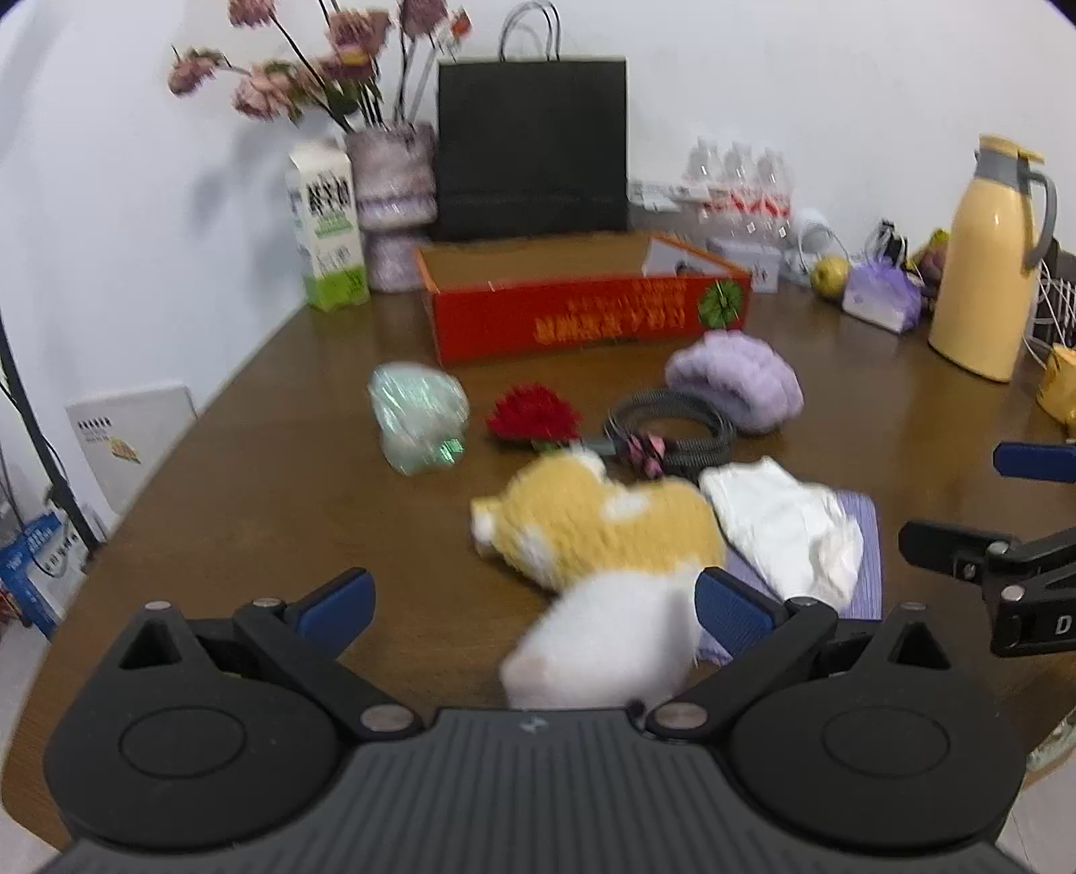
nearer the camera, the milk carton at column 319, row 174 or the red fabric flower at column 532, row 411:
The red fabric flower.
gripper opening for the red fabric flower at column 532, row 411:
5 cm.
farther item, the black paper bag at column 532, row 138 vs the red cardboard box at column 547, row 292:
The black paper bag.
